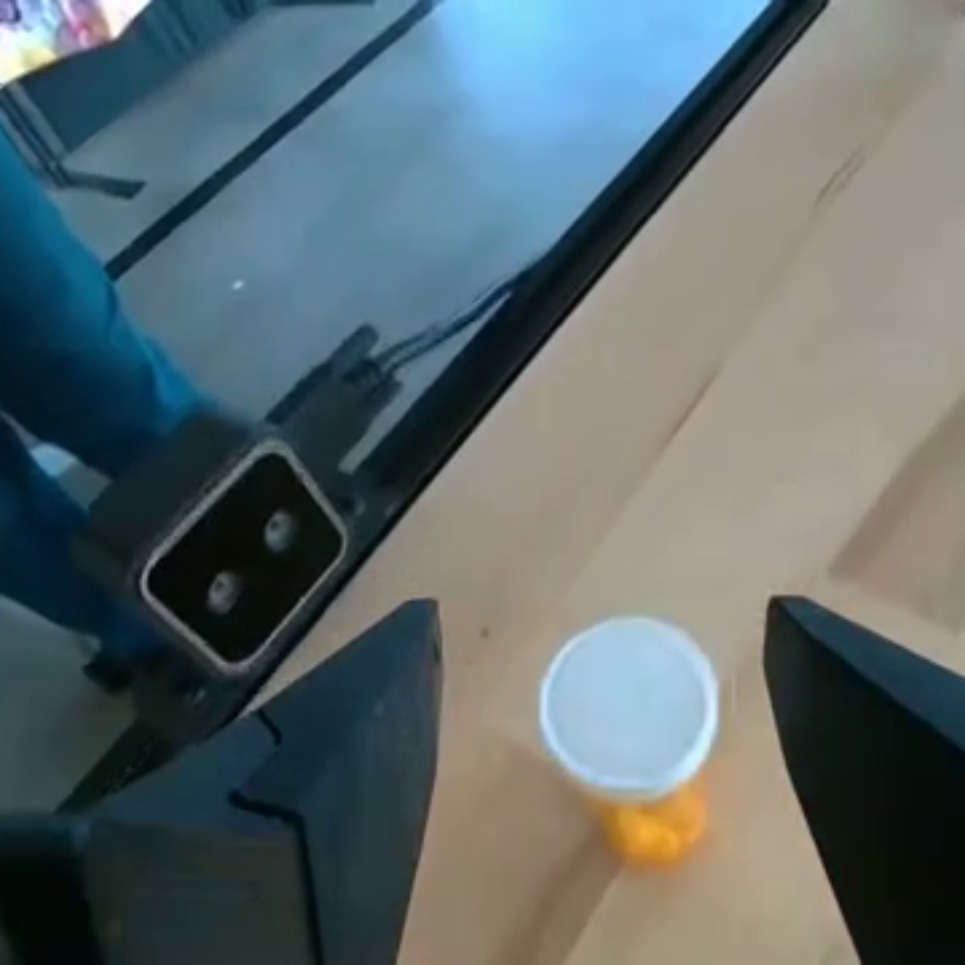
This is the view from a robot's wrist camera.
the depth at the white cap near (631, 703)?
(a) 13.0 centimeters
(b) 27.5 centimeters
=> (a) 13.0 centimeters
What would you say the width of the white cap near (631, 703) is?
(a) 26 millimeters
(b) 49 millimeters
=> (a) 26 millimeters
